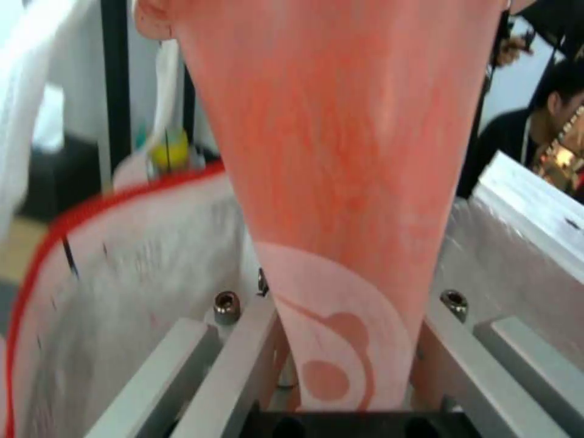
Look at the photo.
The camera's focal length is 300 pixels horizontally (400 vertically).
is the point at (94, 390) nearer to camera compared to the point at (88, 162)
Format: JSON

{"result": true}

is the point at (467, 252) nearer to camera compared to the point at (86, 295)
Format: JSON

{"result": false}

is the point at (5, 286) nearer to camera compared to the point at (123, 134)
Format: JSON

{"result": true}

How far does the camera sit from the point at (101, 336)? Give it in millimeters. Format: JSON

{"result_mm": 176}

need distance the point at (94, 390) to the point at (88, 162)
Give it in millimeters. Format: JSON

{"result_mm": 519}

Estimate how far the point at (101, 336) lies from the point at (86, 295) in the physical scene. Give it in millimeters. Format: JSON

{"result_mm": 22}

